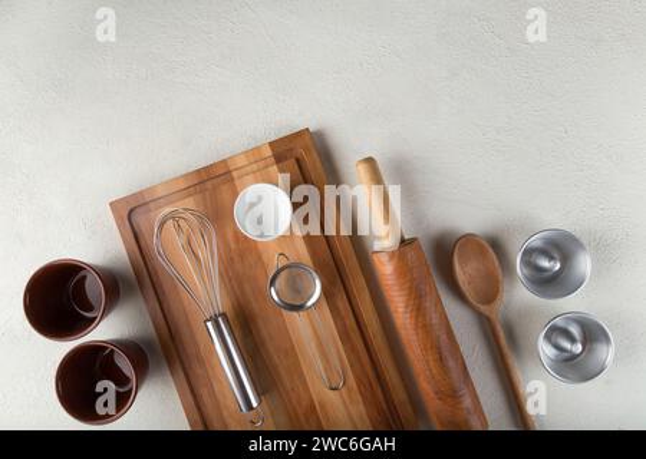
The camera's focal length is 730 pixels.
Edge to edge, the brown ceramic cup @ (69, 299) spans 3 inches.
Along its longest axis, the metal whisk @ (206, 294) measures 10 inches.
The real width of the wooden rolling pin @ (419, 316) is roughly 2 inches.
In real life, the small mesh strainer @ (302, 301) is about 6 inches long.
